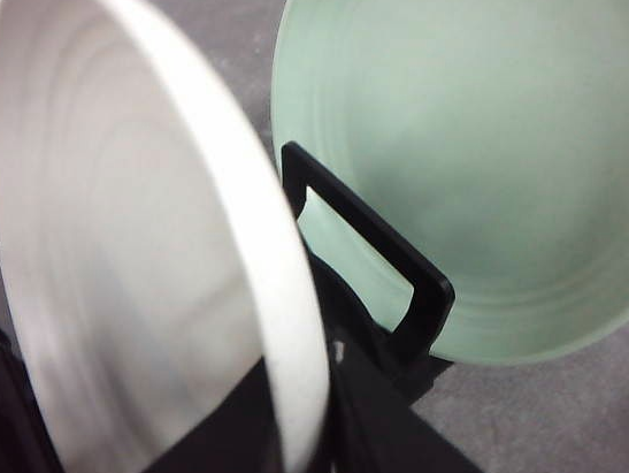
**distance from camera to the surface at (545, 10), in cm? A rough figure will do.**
19 cm.

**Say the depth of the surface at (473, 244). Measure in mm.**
233 mm.

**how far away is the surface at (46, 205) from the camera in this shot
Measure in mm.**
223 mm.

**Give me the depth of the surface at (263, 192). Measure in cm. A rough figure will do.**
9 cm.

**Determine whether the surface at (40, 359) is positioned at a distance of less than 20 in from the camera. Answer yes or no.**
Yes.

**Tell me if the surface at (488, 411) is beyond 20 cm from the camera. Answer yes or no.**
Yes.

